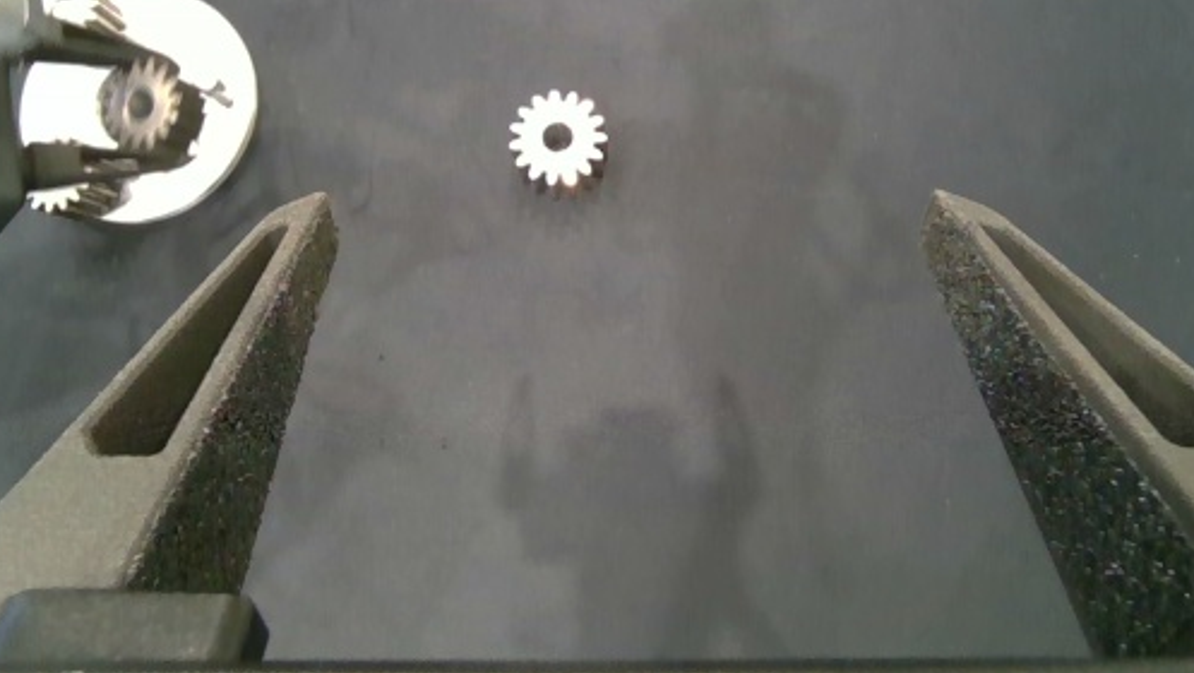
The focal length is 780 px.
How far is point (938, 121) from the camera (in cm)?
41.8
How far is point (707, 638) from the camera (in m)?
0.385
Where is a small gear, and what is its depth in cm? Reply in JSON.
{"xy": [558, 143], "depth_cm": 42.1}
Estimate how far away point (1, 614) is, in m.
0.063
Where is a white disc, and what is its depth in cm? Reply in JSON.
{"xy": [174, 22], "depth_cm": 44.9}
